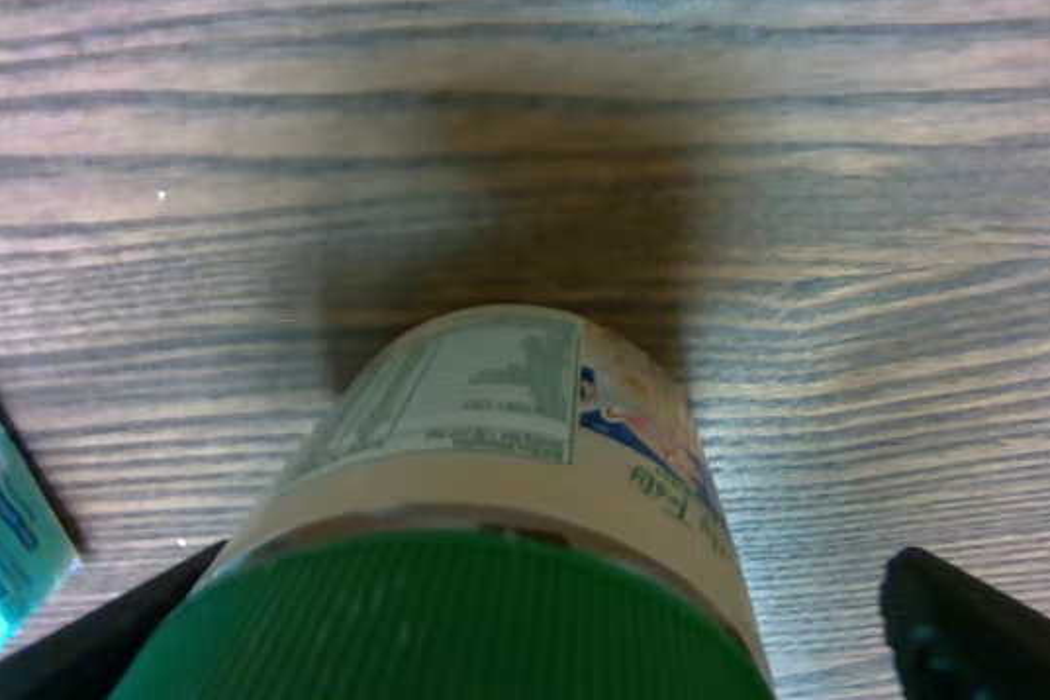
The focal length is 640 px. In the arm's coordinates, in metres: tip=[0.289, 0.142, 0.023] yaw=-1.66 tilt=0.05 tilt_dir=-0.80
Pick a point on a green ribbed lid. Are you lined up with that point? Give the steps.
Green ribbed lid: at (426, 614)
Going straight down, the gripper lands at: (583, 463)
Error right in the image ≈ -0.013 m
Error up in the image ≈ 0.030 m (measured parallel to the ground, though from here the point appears below the landing spot)
Image right, in the arm's axes = (cos(yaw), sin(yaw)) = (cos(-1.66), sin(-1.66)) = (-0.089, -0.996)
Image up, in the arm's axes = (-sin(yaw), cos(yaw)) = (0.996, -0.089)
Move = error right × image right + error up × image up = -0.013 × (-0.089, -0.996) + 0.030 × (0.996, -0.089) = (0.031, 0.010) m
New position = tip + move = (0.289, 0.142) + (0.031, 0.010) = (0.320, 0.152) m
Distance to move = √(0.031² + 0.010²) = 0.033 m
Lined up (within 0.02 m)? 0.033 ≥ 0.02, so no
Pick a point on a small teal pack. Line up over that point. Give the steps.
Small teal pack: at (20, 551)
Going straight down, the gripper lands at: (583, 463)
Error right in the image ≈ -0.103 m
Error up in the image ≈ -0.012 m
Image right, in the arm's axes = (cos(yaw), sin(yaw)) = (cos(-1.66), sin(-1.66)) = (-0.089, -0.996)
Image up, in the arm's axes = (-sin(yaw), cos(yaw)) = (0.996, -0.089)
Move = error right × image right + error up × image up = -0.103 × (-0.089, -0.996) + (-0.012) × (0.996, -0.089) = (-0.003, 0.104) m
New position = tip + move = (0.289, 0.142) + (-0.003, 0.104) = (0.286, 0.246) m
Distance to move = √((-0.003)² + 0.104²) = 0.104 m
Lined up before the move (within 0.02 m)? 0.104 ≥ 0.02, so no
